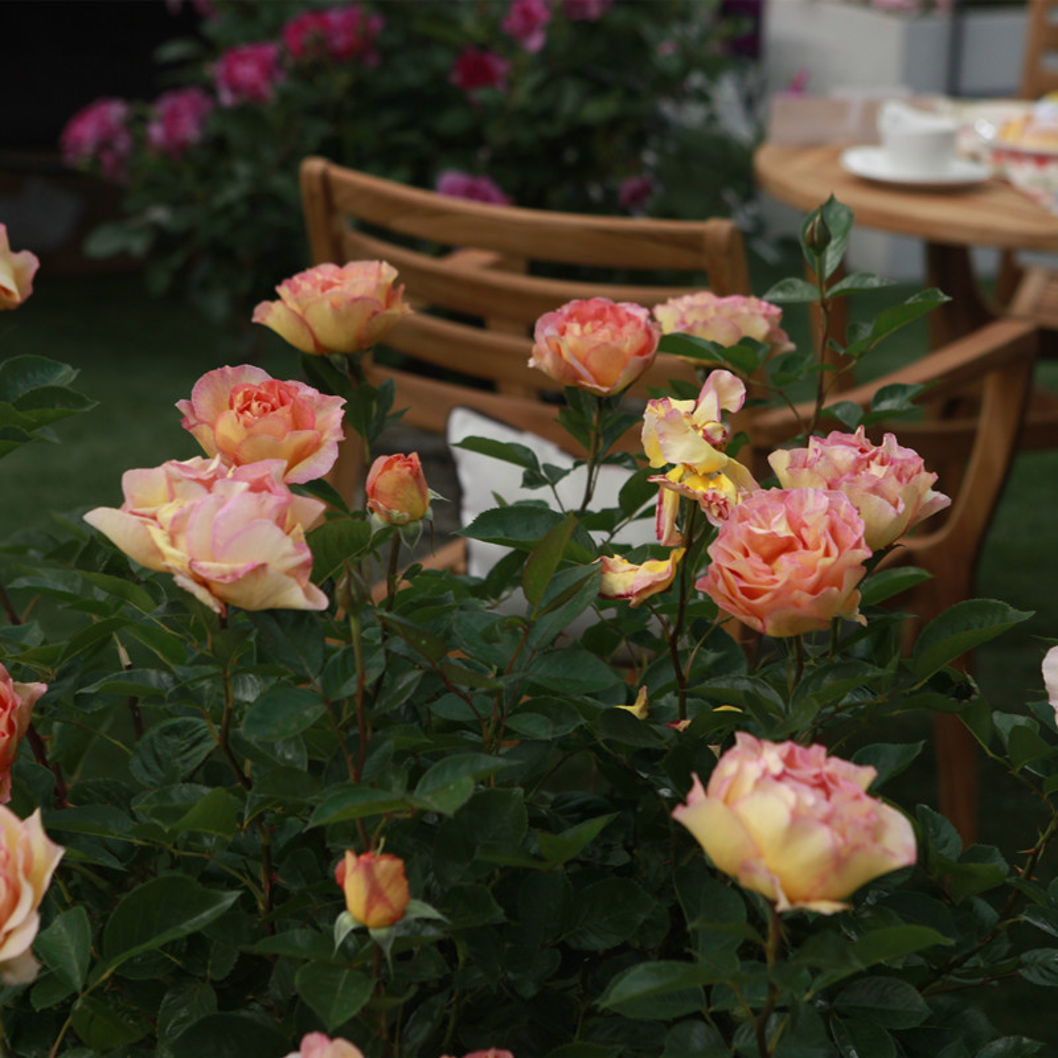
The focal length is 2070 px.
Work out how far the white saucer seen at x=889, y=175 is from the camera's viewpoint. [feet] 6.9
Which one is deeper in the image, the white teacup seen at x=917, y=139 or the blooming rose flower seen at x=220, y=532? white teacup
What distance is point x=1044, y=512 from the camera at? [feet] 9.2
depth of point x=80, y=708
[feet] 3.3
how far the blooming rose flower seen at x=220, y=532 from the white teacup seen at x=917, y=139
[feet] 4.5
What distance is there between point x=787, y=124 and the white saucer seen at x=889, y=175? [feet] 0.9
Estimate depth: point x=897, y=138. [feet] 7.0
